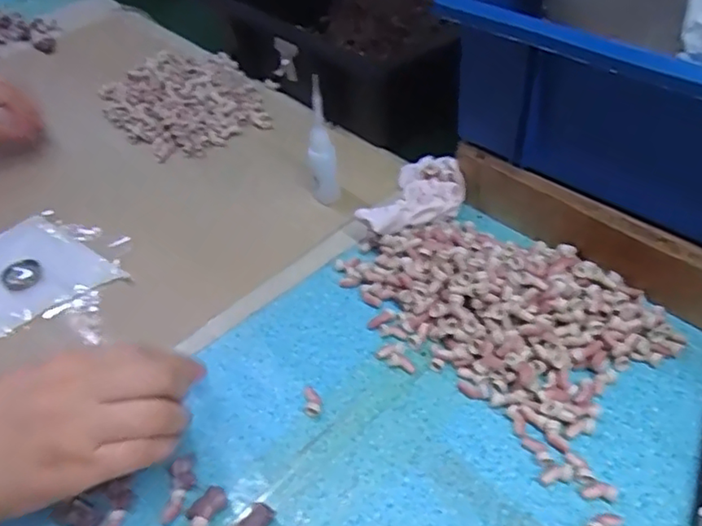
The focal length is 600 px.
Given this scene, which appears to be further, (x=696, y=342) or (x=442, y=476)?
(x=696, y=342)

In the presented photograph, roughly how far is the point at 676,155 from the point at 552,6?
179 mm

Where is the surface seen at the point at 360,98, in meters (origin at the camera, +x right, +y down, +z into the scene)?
(0.009, -0.150, 0.546)

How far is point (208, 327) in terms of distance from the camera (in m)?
0.43

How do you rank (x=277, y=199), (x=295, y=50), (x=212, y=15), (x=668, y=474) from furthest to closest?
1. (x=212, y=15)
2. (x=295, y=50)
3. (x=277, y=199)
4. (x=668, y=474)

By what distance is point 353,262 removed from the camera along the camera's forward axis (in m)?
0.46

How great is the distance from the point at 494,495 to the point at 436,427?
0.171 ft

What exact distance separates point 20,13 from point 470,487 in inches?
33.03

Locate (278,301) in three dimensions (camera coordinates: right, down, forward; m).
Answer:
(-0.054, 0.029, 0.445)

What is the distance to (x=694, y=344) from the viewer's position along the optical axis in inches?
15.65

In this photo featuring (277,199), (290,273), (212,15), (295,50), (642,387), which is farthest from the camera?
(212,15)

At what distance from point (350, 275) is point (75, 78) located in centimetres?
48.5

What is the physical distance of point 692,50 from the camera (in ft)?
1.09

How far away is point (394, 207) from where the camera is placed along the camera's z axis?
0.47 meters

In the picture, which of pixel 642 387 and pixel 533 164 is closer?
pixel 642 387

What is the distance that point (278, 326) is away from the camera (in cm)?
42.9

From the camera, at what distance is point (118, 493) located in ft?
1.11

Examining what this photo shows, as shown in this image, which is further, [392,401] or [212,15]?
[212,15]

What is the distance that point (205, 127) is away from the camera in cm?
58.9

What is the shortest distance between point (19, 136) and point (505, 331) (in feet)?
1.63

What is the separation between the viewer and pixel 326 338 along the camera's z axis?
1.380ft

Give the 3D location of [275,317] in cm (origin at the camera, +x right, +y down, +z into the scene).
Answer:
(-5.5, 3.9, 43.5)

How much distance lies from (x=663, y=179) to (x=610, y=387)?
134 millimetres
